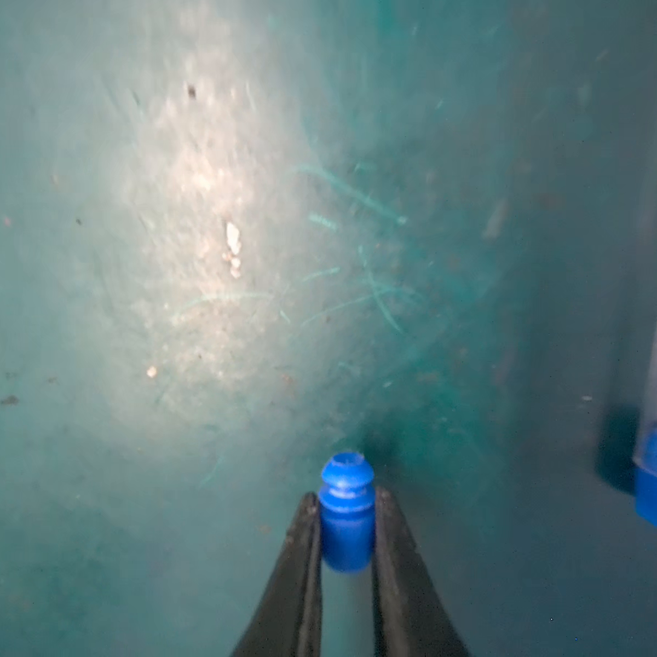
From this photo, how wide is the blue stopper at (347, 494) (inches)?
About 0.5 in.
